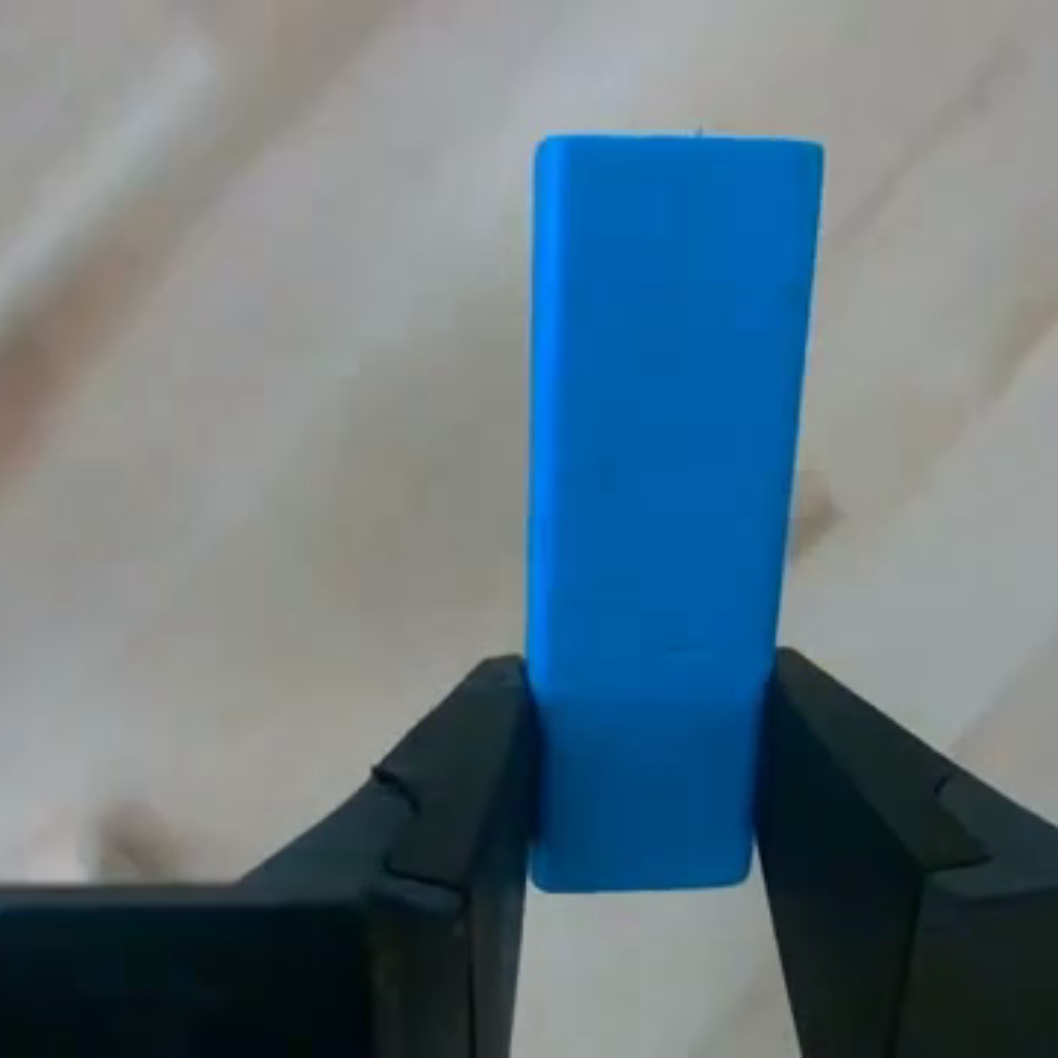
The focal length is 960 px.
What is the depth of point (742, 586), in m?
0.094
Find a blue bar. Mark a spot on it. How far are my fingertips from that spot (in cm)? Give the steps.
Where the fingertips would meet: pixel (640, 704), depth ~ 11.0 cm
Blue bar: pixel (674, 216), depth ~ 8.4 cm
Ahead = object depth - fingertip depth = 8.4 - 11.0 = -2.6 cm
Right of the fingertips ~ 0.1 cm
Down from the fingertips ~ -4.7 cm
Distance = sqrt(ahead**2 + right**2 + down**2) = sqrt((-2.6)**2 + 0.1**2 + (-4.7)**2) = 5.4 cm
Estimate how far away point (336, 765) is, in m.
0.160
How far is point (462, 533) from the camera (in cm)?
16.0
